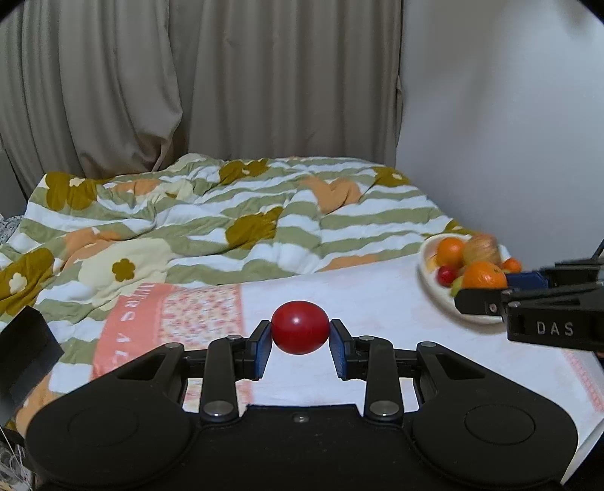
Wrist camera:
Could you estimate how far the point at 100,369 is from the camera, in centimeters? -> The camera is 25.0 cm from the point at 100,369.
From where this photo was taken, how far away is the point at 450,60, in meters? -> Estimated at 0.809 m.
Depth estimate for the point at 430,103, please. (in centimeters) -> I'd say 102.3 cm.
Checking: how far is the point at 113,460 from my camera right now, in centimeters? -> The camera is 3.6 cm from the point at 113,460.
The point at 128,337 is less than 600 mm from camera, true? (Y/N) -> Y
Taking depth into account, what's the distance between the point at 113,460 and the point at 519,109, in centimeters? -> Estimated: 109.5 cm.
